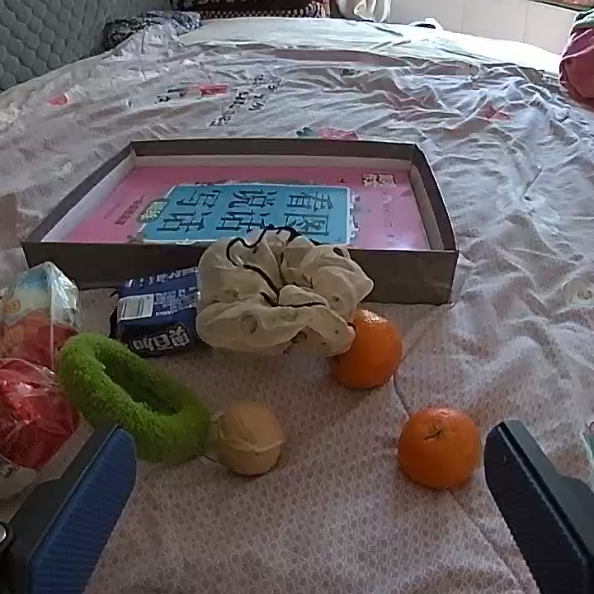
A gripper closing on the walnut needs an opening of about thirty-two millimetres.
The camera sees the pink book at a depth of four hundred twenty-three millimetres.
